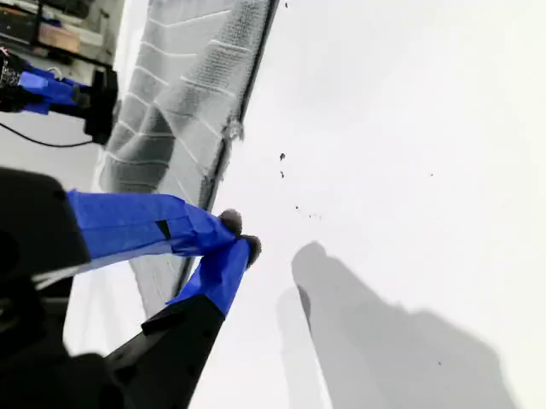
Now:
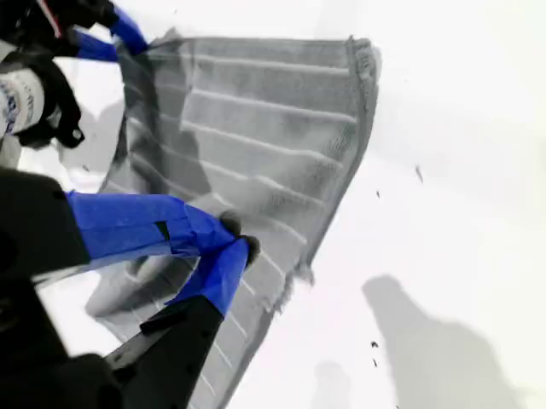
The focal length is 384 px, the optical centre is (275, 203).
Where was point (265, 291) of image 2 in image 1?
[207, 163]
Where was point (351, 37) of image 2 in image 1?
out of view
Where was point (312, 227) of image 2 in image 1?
[238, 78]
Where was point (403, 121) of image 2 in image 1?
out of view
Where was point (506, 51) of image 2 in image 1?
out of view
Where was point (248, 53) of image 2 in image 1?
out of view
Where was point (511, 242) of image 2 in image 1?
out of view
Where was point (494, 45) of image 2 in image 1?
out of view
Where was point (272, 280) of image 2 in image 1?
[211, 149]
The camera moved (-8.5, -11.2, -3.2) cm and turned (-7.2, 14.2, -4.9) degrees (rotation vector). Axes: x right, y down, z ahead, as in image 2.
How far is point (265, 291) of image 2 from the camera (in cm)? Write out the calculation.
In image 1: (207, 163)
Lens distortion: small
Without the rotation = (207, 163) rotated by (7.2, -14.2, 4.9) degrees = (106, 97)
Parallax in y = 97 − 291 = -194 px
Pixels from centre = 97 − 203 = -106 px
Depth = (focal length × move down − pixels from centre × move ahead) ÷ parallax = (384 × (-11.2) − (-106) × (-3.2)) ÷ (-194) = (-4300.8 − 339.2) ÷ (-194) = -4640 ÷ (-194) = 23.9 cm
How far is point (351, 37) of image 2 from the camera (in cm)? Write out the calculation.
In image 1: out of view, so can't triangulate
Depth by eye ≈ 21.3 cm
